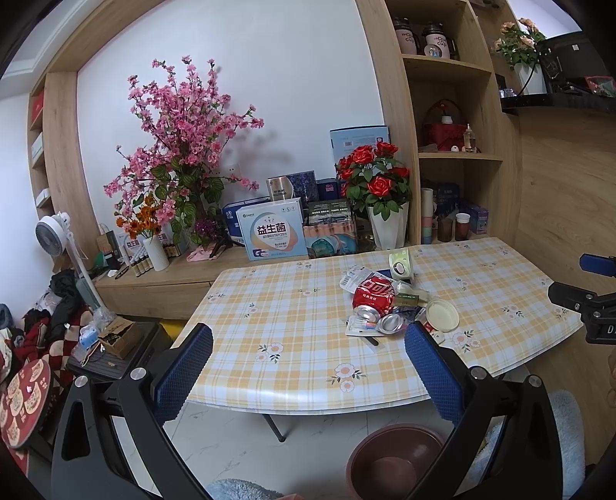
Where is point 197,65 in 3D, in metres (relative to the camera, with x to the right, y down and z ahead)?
(-0.591, -1.034, 0.876)

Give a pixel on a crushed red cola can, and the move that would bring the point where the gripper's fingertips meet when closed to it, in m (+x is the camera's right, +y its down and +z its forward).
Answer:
(372, 293), offset (0.156, 0.054, 0.403)

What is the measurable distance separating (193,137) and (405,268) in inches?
37.19

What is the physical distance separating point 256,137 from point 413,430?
1344mm

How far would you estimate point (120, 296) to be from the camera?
1147 mm

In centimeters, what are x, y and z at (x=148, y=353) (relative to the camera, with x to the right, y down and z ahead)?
(-73.4, 45.8, 85.7)

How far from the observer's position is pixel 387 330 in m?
0.45

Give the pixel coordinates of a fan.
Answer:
(52, 234)

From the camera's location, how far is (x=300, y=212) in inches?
36.69

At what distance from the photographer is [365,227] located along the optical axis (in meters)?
1.11

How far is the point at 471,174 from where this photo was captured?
0.92 metres

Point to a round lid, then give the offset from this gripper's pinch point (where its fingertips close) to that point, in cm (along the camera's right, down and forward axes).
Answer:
(442,314), offset (32.8, 10.8, 36.1)

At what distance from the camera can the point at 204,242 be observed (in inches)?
47.23

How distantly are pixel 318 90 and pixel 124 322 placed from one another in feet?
4.80

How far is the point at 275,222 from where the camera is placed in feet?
3.15

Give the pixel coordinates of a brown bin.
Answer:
(393, 460)

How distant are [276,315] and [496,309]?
1.976ft

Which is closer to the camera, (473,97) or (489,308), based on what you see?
(489,308)

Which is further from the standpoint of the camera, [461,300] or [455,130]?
[455,130]

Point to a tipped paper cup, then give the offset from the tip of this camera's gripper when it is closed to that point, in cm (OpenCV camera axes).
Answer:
(400, 263), offset (23.8, -1.4, 43.1)

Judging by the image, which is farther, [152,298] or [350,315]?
[152,298]

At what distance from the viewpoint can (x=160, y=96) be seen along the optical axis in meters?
0.74
